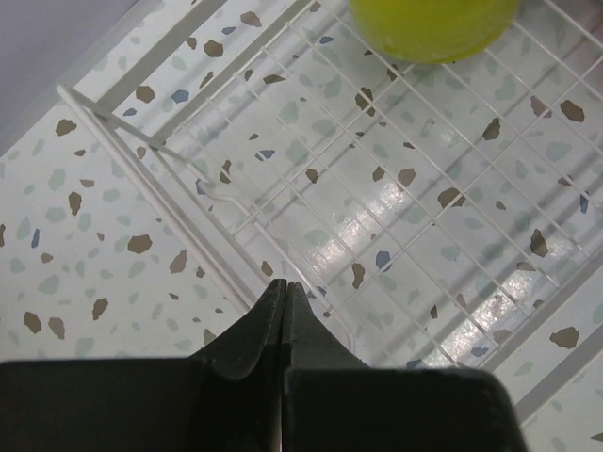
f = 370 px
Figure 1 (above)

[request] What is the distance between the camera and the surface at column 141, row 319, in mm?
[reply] 295
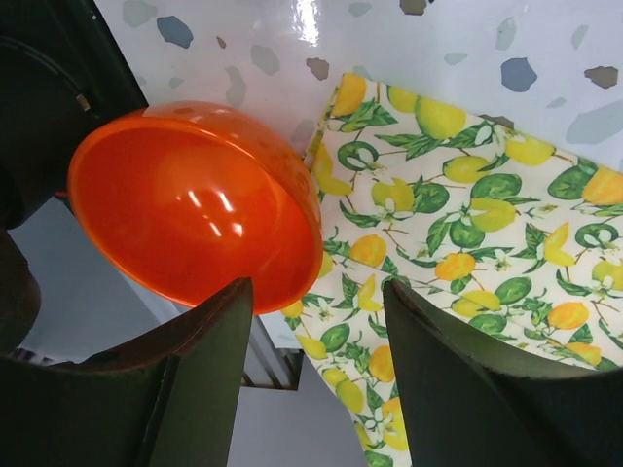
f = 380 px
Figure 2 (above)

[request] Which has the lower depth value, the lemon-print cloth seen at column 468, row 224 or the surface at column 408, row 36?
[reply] surface at column 408, row 36
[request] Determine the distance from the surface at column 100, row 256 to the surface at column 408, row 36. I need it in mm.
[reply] 250
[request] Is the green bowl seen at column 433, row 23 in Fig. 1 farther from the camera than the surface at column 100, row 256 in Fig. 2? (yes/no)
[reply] No
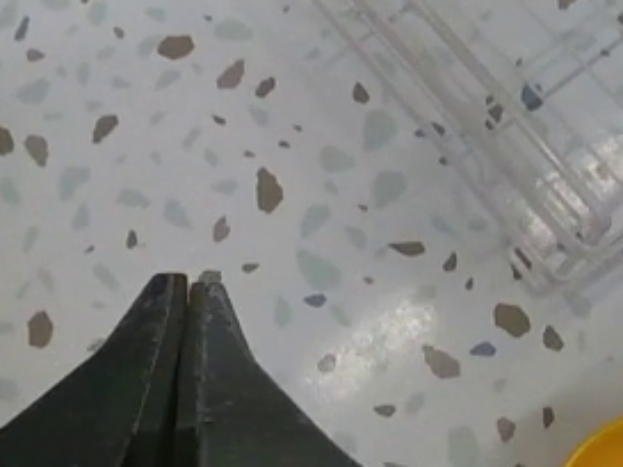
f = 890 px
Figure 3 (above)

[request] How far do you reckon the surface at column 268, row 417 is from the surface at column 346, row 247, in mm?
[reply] 377
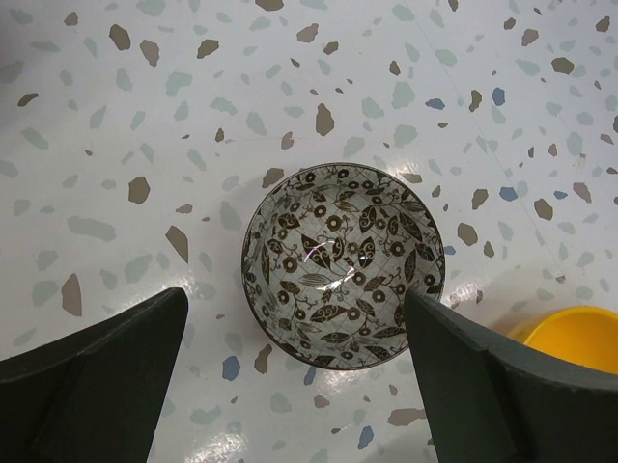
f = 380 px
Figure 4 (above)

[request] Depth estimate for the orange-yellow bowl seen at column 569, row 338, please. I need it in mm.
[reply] 255
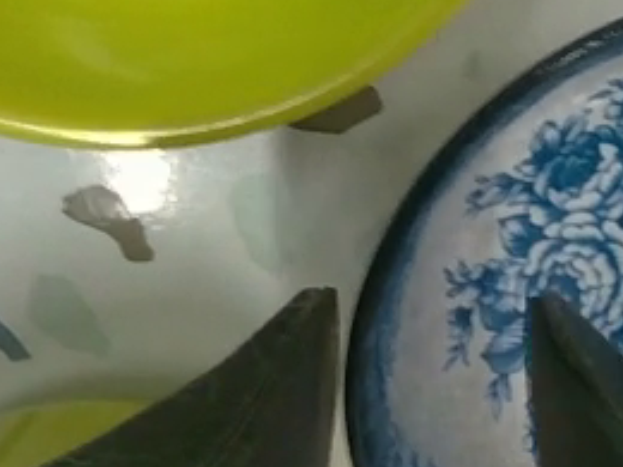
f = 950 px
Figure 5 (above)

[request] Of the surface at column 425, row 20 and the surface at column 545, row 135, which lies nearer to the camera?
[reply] surface at column 425, row 20
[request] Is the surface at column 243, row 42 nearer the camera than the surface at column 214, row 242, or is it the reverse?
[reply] surface at column 243, row 42
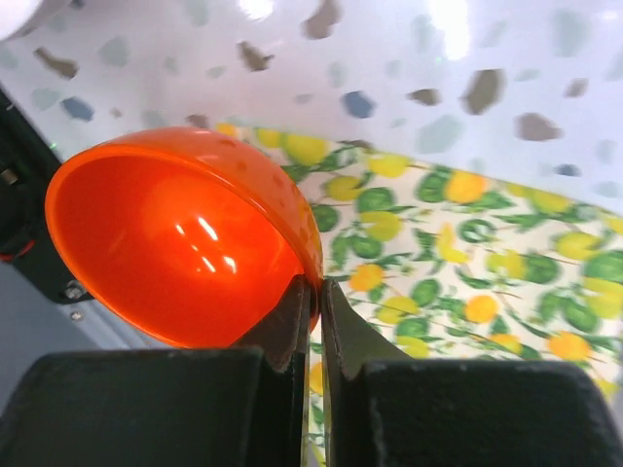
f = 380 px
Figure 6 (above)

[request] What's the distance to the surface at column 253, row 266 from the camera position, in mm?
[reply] 179
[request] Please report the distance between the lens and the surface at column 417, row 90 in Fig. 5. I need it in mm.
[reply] 176
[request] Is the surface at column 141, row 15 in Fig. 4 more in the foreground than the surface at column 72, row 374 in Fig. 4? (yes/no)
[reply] No
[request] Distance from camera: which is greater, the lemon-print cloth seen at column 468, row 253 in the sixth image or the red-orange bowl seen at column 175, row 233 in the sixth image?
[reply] lemon-print cloth
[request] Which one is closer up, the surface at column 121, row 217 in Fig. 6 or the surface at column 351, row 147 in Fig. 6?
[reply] surface at column 121, row 217 in Fig. 6
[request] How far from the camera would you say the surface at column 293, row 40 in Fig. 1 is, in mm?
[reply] 307
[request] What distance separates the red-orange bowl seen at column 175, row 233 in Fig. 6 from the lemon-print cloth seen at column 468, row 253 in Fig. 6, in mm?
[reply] 166
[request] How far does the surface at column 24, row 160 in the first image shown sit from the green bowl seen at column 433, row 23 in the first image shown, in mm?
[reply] 347
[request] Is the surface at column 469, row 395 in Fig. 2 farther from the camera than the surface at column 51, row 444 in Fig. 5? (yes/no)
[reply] No
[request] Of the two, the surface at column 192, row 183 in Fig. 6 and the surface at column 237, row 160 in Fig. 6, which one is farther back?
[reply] surface at column 192, row 183 in Fig. 6
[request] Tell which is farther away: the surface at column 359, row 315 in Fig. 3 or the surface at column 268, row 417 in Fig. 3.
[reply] surface at column 359, row 315 in Fig. 3
